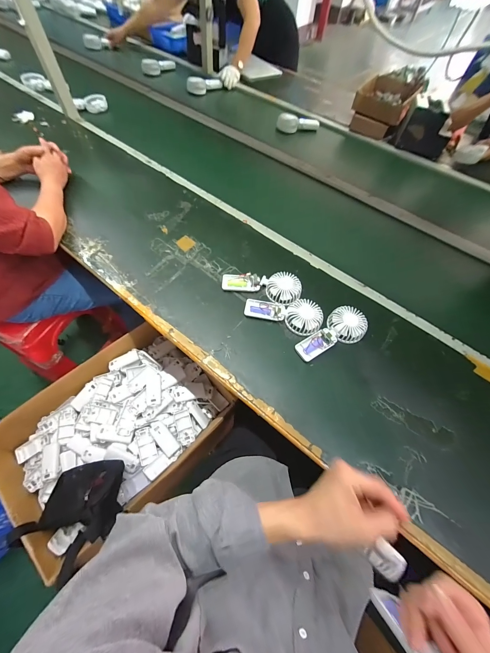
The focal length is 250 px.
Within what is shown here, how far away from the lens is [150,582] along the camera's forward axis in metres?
0.247

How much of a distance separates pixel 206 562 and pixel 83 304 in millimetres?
802

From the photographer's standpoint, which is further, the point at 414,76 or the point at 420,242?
the point at 414,76

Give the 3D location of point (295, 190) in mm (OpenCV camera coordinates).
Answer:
(212, -569, 1054)

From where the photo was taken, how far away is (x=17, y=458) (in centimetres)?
70.1

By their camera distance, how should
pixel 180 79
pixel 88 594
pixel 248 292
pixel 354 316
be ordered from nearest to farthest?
pixel 88 594
pixel 354 316
pixel 248 292
pixel 180 79

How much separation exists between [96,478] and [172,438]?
188 millimetres

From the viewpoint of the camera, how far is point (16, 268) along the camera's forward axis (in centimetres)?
65.7

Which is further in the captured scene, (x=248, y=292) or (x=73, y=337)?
(x=73, y=337)

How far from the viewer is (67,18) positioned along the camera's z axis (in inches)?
60.08

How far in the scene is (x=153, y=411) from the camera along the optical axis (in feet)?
2.393

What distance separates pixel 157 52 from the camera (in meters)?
1.347

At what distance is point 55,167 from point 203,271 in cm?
52.6

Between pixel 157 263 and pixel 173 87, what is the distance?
3.681 ft

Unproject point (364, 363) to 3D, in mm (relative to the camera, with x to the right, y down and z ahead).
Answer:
(261, 81, 552)

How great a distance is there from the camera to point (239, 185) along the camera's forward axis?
1201mm

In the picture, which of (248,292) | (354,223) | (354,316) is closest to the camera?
(354,316)

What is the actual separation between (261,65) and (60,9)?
134.3 centimetres

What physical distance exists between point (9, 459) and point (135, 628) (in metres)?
0.746

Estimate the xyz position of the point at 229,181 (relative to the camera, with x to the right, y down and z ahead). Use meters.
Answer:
(-0.072, -0.693, 1.209)

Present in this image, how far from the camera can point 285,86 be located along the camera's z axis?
130.0cm

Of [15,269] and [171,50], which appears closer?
[15,269]

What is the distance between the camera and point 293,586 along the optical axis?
40.2cm
